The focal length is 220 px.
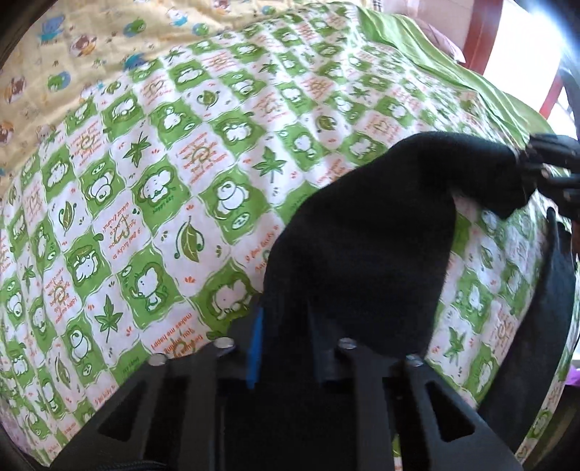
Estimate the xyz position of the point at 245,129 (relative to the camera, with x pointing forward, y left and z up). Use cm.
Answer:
(17.3, 3.4, 9.7)

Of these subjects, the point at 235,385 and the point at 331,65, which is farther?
the point at 331,65

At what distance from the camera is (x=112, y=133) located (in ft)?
0.450

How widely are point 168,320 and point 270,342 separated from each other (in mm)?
67

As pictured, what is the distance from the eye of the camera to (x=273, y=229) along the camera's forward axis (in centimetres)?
14.9

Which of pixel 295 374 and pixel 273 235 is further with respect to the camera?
pixel 273 235

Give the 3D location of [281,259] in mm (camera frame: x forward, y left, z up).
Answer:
(129, 2, -10)

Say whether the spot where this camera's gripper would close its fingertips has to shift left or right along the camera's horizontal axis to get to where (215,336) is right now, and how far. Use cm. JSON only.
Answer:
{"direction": "left", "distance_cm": 4.2}

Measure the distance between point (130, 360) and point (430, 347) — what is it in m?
0.201

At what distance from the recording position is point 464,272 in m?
0.135

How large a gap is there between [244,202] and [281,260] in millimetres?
54

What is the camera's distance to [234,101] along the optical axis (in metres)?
0.179

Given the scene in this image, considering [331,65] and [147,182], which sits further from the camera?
[331,65]

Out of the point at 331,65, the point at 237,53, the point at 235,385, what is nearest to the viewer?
the point at 235,385

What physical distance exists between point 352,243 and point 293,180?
70 millimetres

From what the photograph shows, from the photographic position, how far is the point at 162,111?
0.508 feet

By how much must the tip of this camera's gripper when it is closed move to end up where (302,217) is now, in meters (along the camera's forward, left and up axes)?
(0.010, -0.011, 0.050)

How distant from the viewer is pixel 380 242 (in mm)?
128

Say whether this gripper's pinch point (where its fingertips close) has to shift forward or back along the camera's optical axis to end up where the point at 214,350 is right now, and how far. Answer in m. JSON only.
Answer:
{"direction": "back", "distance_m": 0.058}

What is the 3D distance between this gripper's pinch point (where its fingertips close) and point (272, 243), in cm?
3.8

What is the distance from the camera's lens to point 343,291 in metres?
0.120

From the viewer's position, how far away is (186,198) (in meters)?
0.149

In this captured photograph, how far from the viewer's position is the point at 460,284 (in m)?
0.131

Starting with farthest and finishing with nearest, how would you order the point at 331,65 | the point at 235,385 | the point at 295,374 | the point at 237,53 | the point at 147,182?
1. the point at 331,65
2. the point at 237,53
3. the point at 147,182
4. the point at 295,374
5. the point at 235,385

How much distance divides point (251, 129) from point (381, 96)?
0.169 meters

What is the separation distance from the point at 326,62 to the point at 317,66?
0.019 metres

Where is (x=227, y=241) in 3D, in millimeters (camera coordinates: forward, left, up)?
(143, 38, 0)
